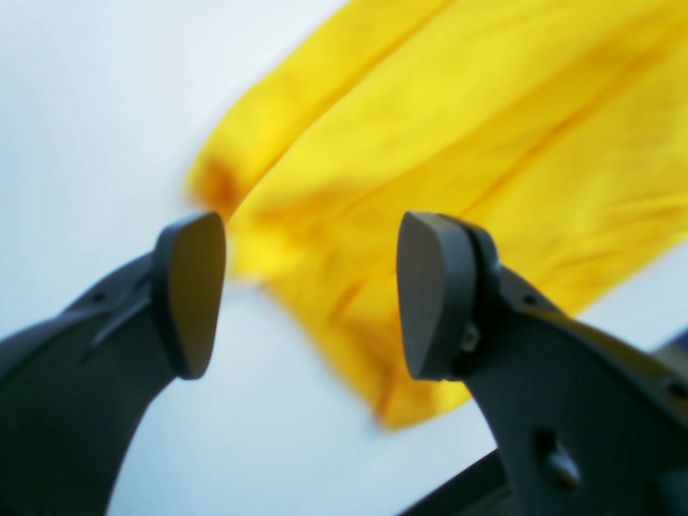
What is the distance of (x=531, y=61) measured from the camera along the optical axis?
204mm

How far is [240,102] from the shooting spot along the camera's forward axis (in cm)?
20.9

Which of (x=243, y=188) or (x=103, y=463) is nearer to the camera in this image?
(x=103, y=463)

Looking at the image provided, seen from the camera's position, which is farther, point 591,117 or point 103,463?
point 591,117

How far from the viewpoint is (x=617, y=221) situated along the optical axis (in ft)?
0.723

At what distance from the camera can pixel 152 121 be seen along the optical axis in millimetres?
216

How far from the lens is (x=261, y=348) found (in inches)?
9.45

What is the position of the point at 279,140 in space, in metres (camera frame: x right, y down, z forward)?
(-0.036, -0.065, 0.213)

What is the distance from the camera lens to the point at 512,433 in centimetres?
7.8

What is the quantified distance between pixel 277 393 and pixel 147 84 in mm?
199

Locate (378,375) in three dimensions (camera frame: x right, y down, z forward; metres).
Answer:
(0.021, 0.072, 0.240)

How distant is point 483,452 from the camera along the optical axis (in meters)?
0.247

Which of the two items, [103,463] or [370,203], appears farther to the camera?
[370,203]

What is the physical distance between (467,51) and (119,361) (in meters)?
0.210

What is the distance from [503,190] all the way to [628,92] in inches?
2.99

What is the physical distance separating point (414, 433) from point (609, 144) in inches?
7.80

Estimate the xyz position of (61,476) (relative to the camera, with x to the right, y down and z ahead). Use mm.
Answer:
(-45, 35, 58)

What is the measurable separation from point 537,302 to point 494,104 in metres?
0.162

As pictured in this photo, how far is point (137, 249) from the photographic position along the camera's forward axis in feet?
0.755

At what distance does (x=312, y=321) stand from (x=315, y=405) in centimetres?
5.7

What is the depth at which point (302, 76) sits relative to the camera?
206 millimetres
